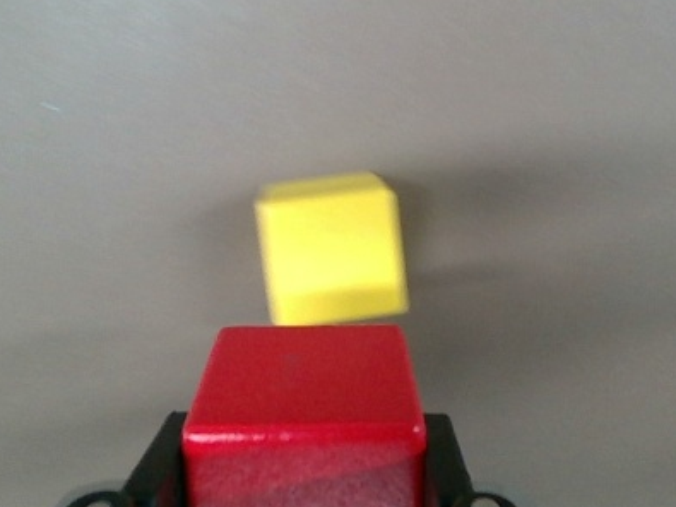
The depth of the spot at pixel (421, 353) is 32 centimeters.
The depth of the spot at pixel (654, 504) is 35 centimeters.
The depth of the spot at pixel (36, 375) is 31 centimeters.
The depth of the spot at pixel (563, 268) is 31 centimeters.
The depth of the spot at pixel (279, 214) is 25 centimeters.
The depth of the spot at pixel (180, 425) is 15 centimeters.
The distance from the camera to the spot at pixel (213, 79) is 28 centimeters.
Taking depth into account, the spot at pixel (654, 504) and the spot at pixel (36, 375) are 31 centimeters apart.
